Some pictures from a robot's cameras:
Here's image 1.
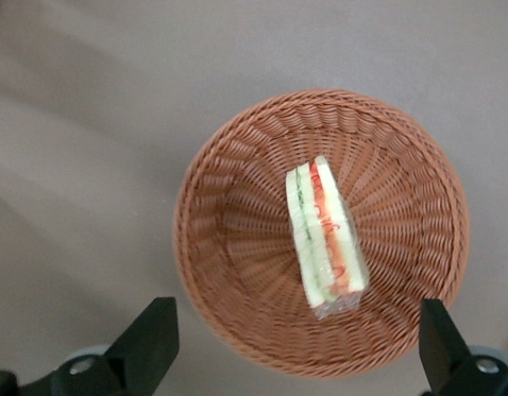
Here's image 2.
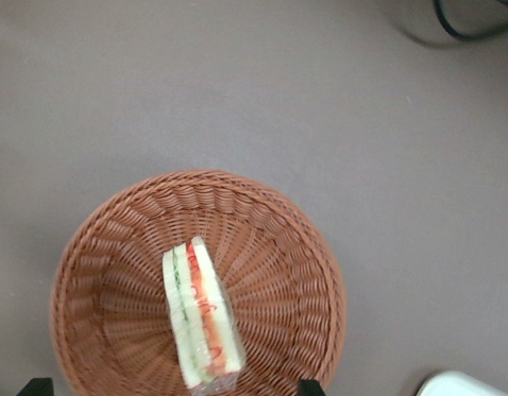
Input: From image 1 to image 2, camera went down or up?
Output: up
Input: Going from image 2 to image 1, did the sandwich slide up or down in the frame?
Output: up
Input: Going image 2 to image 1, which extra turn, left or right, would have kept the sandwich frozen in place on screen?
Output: right
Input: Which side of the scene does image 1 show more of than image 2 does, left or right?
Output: left
